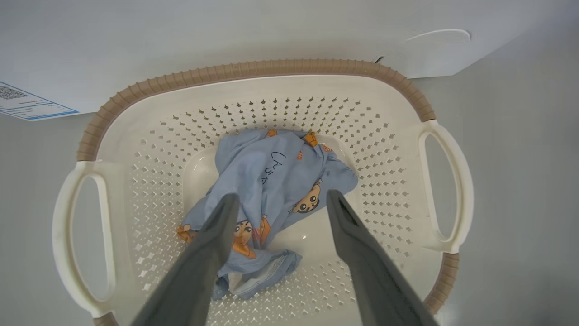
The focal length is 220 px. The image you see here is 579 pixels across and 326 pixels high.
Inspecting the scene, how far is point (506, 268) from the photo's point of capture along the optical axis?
307mm

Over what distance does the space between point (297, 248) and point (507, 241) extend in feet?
1.048

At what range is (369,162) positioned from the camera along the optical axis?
267mm

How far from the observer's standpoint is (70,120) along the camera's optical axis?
28.3 centimetres

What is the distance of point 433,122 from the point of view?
178mm

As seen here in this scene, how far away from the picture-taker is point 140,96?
17.0 centimetres

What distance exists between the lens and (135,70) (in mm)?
185

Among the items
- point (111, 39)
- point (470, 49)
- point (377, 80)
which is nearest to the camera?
point (111, 39)

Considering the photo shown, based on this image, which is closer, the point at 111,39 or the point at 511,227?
the point at 111,39

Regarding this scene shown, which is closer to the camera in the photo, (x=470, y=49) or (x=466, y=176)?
(x=466, y=176)

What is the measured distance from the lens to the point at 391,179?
0.771 feet

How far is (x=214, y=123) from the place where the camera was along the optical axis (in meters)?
0.240

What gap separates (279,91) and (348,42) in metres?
0.077

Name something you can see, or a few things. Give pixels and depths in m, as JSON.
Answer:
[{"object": "clothes", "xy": [271, 171], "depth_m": 0.241}, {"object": "basket", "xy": [253, 68], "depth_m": 0.183}]

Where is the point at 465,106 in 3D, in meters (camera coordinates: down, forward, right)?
(-0.083, 0.338, 0.283)

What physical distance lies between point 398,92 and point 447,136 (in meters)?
0.053

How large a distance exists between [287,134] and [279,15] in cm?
13.0

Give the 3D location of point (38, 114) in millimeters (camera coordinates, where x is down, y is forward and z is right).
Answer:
(-49, 231, -274)
